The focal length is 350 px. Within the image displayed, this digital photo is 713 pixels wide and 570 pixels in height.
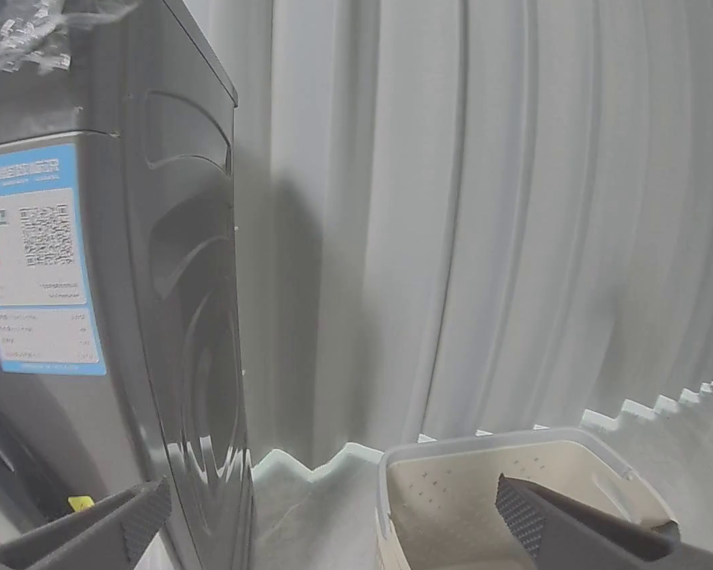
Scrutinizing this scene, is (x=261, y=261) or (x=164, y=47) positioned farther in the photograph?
(x=261, y=261)

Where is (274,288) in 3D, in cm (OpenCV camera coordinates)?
(-17.8, 0.7, 74.7)

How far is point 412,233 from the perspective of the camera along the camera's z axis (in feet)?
2.418

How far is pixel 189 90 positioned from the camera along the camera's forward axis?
0.245 m

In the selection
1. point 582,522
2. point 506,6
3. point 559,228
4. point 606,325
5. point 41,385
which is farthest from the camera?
point 606,325

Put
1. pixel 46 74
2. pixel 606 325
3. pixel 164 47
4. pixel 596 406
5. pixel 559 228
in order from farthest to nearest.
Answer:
pixel 596 406 → pixel 606 325 → pixel 559 228 → pixel 164 47 → pixel 46 74

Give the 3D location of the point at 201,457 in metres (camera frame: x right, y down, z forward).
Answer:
(-0.137, 0.154, 0.272)

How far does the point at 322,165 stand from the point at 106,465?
57.9 cm

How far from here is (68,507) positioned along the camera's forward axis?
0.526 ft

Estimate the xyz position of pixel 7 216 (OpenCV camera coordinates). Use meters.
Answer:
(-0.156, -0.034, 0.112)

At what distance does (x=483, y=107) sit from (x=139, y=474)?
853 millimetres

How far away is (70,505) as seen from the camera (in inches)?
6.31

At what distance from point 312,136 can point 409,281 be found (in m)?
0.360

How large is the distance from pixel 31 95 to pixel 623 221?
3.681ft

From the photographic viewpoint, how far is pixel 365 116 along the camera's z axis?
674mm

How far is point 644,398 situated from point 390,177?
1271 mm

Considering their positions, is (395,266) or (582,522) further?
(395,266)

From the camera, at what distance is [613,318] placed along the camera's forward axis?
875 millimetres

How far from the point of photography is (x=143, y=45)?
0.147 m

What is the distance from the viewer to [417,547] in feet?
1.733

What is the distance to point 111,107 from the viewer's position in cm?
12.7

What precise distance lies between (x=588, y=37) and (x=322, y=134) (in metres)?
0.709

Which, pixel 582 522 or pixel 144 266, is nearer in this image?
pixel 582 522
